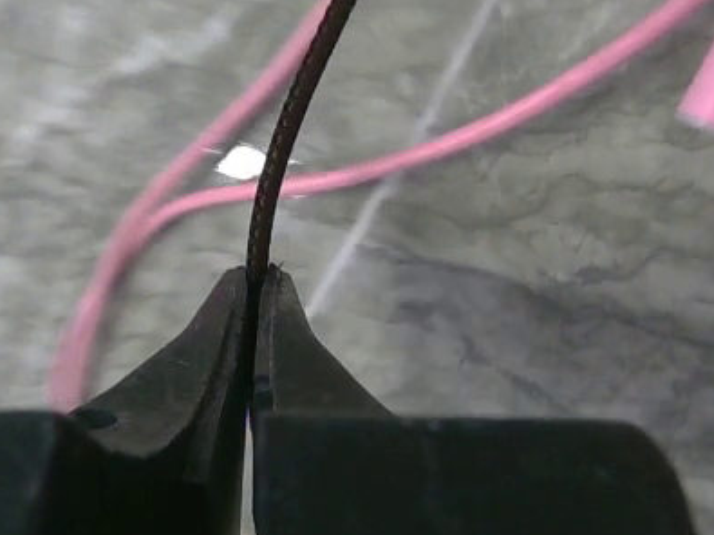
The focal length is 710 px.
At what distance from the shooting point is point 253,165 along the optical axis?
0.591 ft

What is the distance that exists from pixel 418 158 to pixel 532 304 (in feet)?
0.135

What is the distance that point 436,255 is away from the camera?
16.5 centimetres

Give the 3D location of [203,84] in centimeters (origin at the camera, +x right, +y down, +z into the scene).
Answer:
(-4.0, -4.8, 18.0)

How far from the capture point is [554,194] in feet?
0.488

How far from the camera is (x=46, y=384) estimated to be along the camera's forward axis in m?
0.252

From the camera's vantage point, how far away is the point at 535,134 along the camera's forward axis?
0.480 ft

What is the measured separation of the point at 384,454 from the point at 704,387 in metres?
0.132

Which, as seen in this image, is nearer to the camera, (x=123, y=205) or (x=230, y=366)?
(x=230, y=366)

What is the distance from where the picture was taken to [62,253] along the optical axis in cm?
22.7

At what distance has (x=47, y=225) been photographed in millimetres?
226

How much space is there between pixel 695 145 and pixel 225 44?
108 millimetres

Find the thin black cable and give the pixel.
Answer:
(324, 38)

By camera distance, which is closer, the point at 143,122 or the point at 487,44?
the point at 487,44

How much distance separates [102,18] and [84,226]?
0.066 m

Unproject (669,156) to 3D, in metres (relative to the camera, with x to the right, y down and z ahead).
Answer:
(0.058, -0.021, 0.137)

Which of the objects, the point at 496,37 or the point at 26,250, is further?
the point at 26,250

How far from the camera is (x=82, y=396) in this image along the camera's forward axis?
0.241 meters
